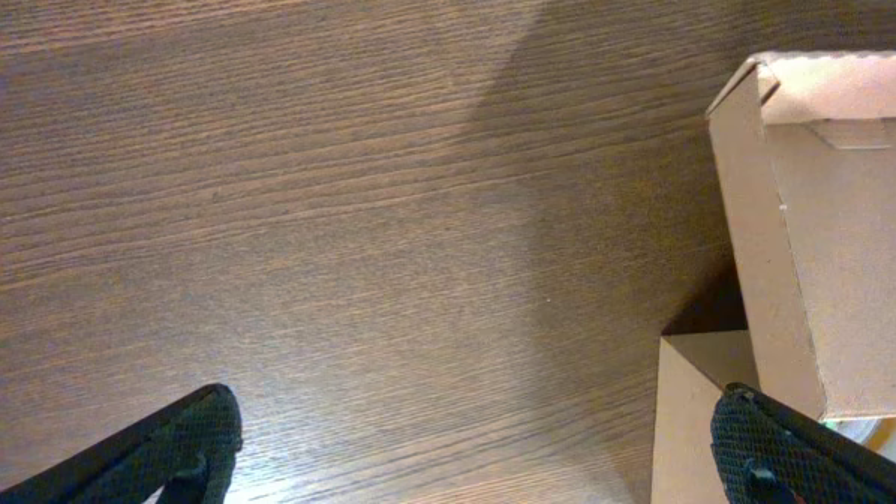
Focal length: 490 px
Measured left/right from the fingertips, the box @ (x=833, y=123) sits 0.166 metres to the right.
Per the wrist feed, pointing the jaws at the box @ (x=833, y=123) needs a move up.
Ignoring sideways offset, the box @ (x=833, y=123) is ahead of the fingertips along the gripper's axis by 0.155 metres.
